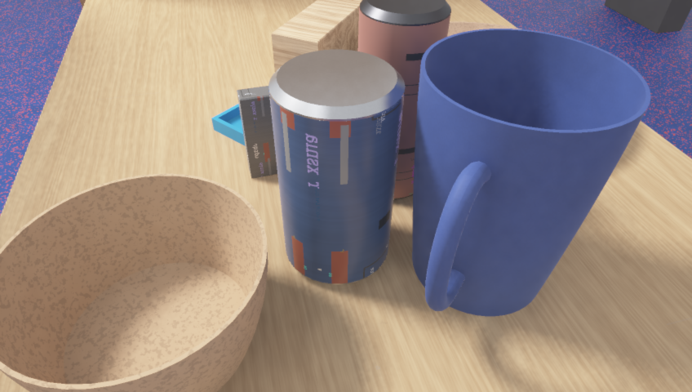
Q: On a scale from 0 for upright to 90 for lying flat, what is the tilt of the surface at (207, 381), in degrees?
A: 14
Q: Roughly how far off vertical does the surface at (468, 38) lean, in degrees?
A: 2
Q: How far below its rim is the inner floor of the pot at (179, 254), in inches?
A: 2
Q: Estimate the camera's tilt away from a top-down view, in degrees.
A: 49
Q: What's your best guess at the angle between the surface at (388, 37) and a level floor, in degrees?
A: 90
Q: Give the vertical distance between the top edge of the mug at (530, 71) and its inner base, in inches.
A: 5
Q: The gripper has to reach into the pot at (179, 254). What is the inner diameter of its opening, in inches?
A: 5
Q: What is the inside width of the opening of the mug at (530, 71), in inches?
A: 4
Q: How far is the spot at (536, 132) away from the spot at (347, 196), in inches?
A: 4
